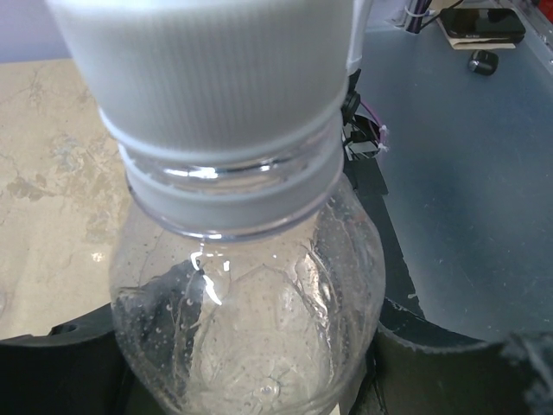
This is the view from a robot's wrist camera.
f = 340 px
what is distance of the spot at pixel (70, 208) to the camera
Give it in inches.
Depth: 18.2 in.
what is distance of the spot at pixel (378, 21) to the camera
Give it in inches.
Depth: 26.3 in.
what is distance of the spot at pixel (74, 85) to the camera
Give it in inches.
Depth: 22.8 in.
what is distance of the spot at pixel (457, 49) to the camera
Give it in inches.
Depth: 25.2 in.
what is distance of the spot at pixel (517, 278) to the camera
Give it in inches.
Depth: 16.6 in.
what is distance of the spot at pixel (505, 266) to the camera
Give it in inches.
Depth: 16.9 in.
